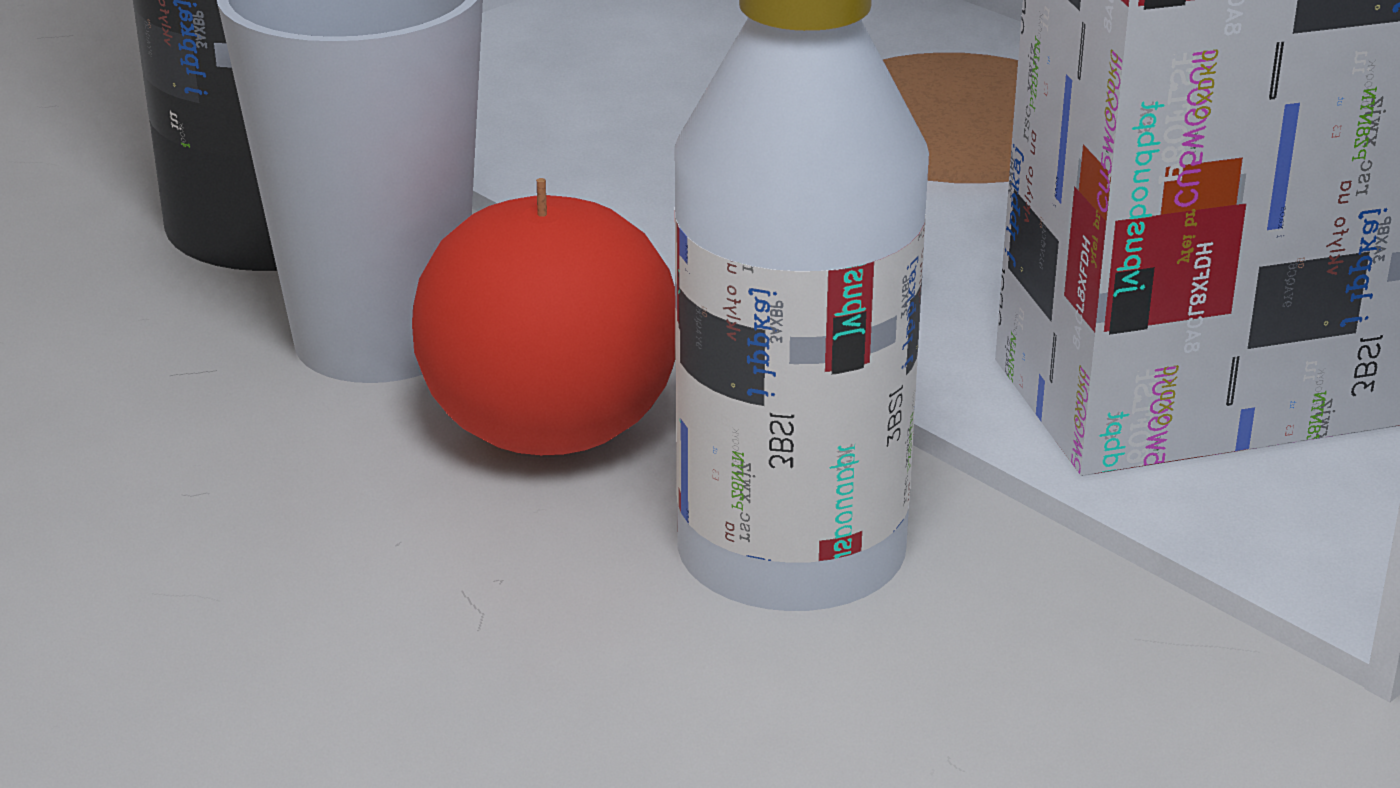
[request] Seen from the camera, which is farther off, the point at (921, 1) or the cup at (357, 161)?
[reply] the point at (921, 1)
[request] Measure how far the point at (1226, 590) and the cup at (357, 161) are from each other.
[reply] 254 mm
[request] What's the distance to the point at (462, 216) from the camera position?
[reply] 664 mm
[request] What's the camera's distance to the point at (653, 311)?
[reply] 617 mm
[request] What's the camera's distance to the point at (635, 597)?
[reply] 589 mm
